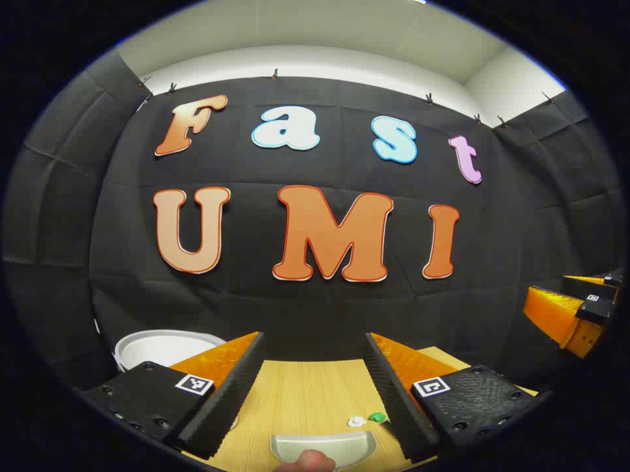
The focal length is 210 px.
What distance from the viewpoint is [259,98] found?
2.063ft

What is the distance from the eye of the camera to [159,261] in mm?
561

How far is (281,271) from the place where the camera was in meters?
0.578

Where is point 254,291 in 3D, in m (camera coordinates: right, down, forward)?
(-0.178, 0.184, 0.578)

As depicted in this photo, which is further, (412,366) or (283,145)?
(283,145)

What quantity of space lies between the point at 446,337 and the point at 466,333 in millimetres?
120

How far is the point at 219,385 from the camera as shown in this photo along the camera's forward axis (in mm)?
61

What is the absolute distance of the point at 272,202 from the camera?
0.596 m

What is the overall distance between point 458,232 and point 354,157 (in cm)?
48.4

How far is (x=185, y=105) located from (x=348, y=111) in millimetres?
694

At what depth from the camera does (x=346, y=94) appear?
65.4 cm

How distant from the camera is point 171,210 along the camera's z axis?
1.883 feet

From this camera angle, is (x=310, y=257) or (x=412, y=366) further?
(x=310, y=257)

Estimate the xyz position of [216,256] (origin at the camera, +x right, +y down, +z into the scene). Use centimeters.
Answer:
(-29.1, 6.9, 57.3)

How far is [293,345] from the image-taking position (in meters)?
0.580

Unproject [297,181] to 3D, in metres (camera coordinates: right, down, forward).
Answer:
(-0.052, -0.187, 0.610)

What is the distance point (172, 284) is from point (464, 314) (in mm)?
1092

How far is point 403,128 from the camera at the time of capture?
2.163 feet

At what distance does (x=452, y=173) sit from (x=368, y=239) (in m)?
0.487

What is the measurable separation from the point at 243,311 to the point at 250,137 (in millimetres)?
638
